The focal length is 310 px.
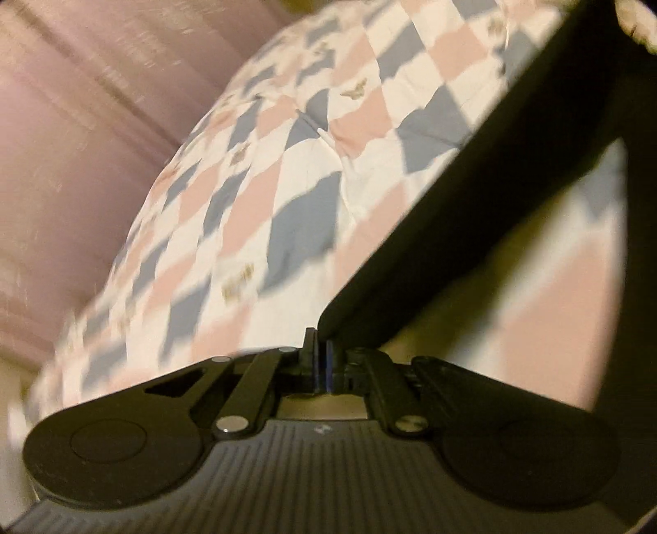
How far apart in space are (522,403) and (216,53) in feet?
6.06

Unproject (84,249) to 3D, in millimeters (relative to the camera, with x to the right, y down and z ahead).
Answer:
(-1148, -65, 1175)

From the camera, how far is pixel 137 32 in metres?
0.99

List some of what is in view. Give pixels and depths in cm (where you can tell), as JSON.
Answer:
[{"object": "black garment", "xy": [472, 213]}, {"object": "quilt", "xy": [254, 197], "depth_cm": 51.8}]

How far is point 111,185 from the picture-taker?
1.20 m

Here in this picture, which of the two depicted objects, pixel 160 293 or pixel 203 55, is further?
pixel 203 55

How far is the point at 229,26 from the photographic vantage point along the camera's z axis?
132.5 centimetres

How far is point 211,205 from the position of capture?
0.61 meters

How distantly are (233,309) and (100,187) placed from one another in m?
1.25

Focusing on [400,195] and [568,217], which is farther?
[400,195]

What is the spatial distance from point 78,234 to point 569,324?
166.9 cm

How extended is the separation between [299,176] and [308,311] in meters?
0.22

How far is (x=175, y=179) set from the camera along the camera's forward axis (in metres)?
0.80

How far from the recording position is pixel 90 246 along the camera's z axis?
47.09 inches

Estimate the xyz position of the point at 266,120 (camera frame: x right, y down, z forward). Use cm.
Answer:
(-12.6, -32.7, 64.8)

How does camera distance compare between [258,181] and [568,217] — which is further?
[258,181]

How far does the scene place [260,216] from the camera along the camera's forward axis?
486mm

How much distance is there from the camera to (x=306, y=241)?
414mm
